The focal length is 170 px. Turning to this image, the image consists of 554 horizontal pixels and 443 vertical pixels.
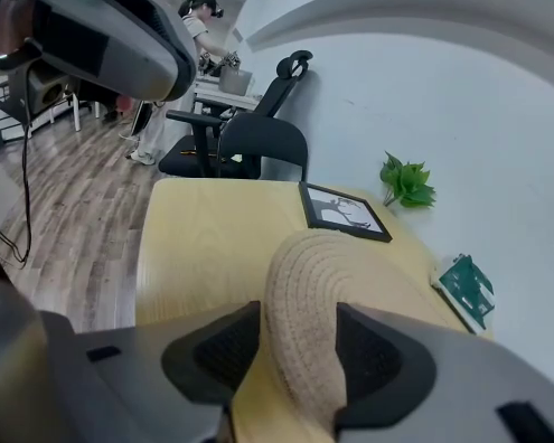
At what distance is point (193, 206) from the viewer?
0.262 meters

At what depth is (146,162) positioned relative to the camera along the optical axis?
58.37 inches

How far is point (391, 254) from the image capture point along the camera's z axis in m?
0.307

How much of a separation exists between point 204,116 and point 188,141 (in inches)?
21.52

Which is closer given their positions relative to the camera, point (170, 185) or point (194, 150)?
point (170, 185)

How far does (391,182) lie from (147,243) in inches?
21.75

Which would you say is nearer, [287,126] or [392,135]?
[392,135]

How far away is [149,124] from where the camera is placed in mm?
1343

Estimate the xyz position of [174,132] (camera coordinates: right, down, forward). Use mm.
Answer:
(-946, -797, 1331)

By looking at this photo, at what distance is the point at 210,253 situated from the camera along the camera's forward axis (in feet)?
0.679

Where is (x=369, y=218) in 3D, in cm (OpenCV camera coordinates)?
(22.4, -0.7, 37.2)

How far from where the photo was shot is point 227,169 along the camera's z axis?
0.947m

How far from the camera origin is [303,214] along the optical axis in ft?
1.068

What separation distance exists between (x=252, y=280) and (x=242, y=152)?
0.639 m

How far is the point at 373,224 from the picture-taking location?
0.355 meters

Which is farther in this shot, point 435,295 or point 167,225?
point 435,295

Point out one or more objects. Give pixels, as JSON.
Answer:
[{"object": "white wall", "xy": [495, 104]}]

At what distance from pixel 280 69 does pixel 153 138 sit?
4.510ft
